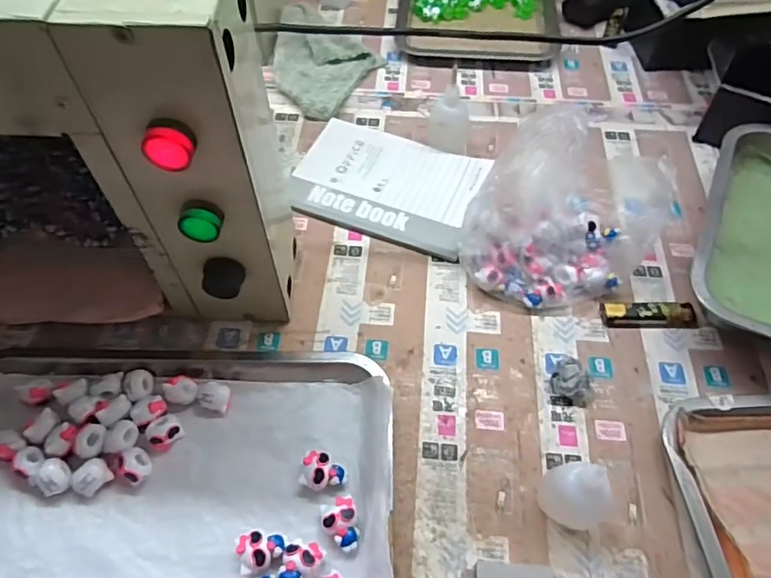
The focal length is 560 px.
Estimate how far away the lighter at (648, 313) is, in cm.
50.2
